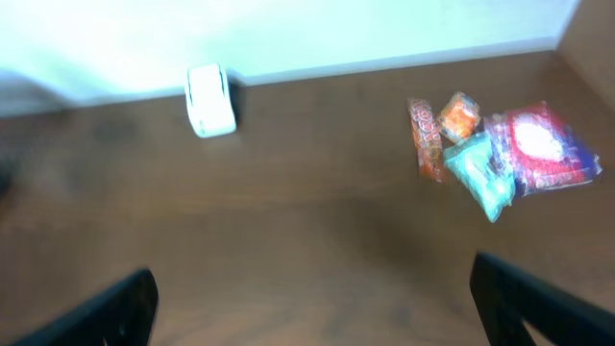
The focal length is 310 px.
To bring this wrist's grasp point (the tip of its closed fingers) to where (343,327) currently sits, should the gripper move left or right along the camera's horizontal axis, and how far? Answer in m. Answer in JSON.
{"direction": "right", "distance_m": 0.052}

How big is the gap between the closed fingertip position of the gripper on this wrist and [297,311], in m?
0.37

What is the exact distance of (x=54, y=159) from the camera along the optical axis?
675mm

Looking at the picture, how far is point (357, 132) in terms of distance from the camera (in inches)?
24.71

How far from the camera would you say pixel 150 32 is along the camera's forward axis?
638 mm

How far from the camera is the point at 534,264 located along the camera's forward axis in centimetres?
43.5

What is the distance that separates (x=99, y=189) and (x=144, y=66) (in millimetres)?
294

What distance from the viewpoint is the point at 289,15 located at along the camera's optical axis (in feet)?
2.05

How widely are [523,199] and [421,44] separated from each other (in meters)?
0.39

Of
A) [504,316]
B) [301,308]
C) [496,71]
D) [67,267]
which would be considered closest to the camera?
[504,316]

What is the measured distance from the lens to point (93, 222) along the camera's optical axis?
1.844ft

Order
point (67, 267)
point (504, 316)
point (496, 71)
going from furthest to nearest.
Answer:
point (496, 71), point (67, 267), point (504, 316)

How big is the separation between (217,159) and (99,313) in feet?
1.87

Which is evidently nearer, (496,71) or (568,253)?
(568,253)

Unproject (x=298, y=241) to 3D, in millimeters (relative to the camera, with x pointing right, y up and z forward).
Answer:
(-10, -111, 497)

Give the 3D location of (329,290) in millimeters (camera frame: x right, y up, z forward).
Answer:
(35, -170, 445)

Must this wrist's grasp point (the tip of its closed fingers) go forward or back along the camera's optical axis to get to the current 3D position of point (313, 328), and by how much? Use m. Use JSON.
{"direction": "forward", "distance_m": 0.322}

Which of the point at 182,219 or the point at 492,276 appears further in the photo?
the point at 182,219

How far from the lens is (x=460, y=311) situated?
1.343ft

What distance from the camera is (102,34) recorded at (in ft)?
2.09

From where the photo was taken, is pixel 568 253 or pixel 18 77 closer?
pixel 568 253

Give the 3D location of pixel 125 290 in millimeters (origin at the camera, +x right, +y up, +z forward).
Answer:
(-46, -31, 80)

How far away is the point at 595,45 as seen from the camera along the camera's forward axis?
61.8cm

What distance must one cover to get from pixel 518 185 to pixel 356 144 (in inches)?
10.71

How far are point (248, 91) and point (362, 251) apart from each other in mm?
468

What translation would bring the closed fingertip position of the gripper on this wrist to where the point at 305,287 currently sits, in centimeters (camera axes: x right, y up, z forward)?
(0.1, -13.3, 35.6)

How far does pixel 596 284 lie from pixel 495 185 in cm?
17.2
